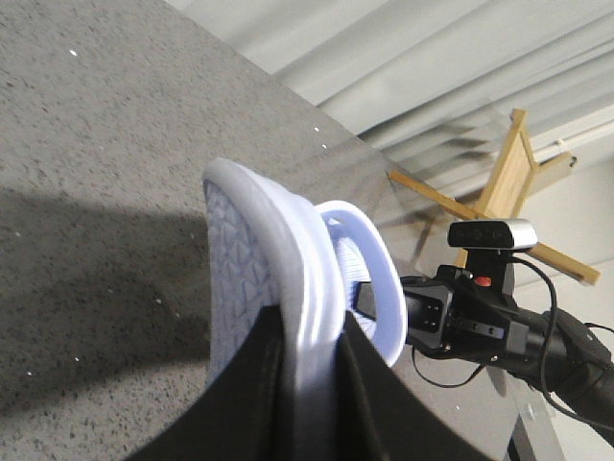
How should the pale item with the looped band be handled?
Grip it gently but firmly by its flat part so the looped band isn't crushed.

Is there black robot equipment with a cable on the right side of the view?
Yes, a black device with a cable is visible on the right.

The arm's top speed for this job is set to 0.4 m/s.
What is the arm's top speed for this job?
The arm's top speed is 0.4 m/s.

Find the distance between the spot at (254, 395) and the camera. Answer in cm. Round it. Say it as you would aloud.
Eight centimetres

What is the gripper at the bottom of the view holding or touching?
It seems to be holding a pale, slipper-like item with a wide looped band.

